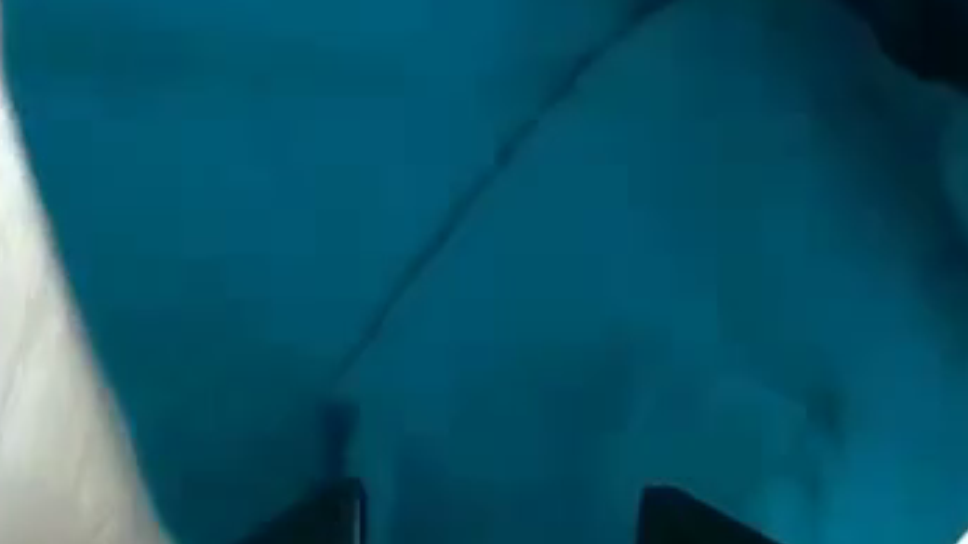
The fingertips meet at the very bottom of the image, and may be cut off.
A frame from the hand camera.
the cloth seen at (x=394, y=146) offset from the fingertips along pointing direction: 2.1 inches
left/right shift for the cloth: 0.5 inches to the left
Up/down (gripper camera) from the gripper's centerline to the cloth: up
